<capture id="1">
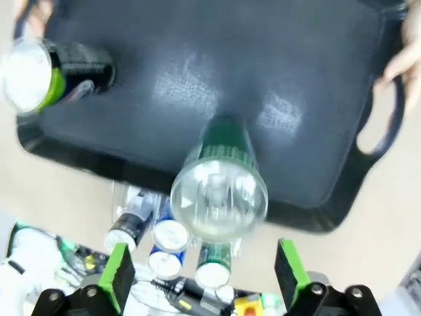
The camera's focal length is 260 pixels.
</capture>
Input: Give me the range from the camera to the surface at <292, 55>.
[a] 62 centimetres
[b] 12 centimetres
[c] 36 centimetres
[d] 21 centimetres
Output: [c]
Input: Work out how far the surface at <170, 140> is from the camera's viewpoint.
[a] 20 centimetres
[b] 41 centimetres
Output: [b]
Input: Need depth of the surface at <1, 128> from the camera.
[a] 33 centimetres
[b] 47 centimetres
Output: [b]
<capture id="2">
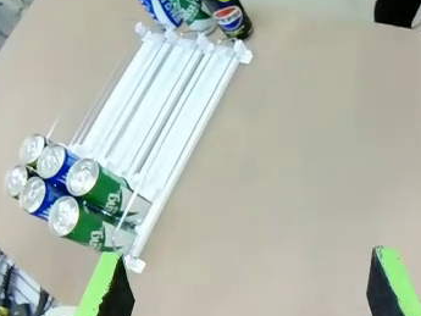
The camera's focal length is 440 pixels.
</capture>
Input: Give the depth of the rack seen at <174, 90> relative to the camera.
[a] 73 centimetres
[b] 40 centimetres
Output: [a]
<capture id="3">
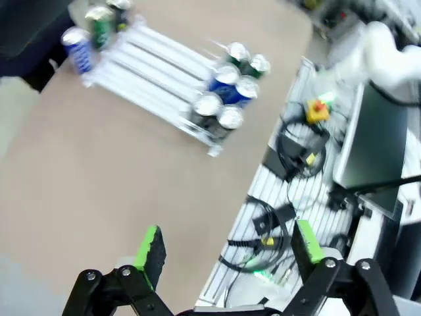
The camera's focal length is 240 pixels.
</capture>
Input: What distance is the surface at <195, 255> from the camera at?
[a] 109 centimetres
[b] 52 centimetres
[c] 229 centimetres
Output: [b]
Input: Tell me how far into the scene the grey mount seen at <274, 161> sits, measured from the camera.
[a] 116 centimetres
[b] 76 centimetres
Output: [b]
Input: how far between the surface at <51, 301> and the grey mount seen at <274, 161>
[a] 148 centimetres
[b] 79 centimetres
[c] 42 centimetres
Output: [b]
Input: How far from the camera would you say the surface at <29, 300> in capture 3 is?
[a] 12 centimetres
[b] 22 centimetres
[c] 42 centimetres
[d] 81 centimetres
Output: [c]
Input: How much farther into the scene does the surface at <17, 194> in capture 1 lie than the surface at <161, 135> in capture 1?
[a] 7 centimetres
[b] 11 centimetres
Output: [b]
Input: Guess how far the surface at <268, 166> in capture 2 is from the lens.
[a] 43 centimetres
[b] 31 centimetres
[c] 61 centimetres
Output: [c]
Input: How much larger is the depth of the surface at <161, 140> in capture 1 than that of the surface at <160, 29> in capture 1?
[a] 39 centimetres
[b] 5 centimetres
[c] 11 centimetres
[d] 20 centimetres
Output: [b]
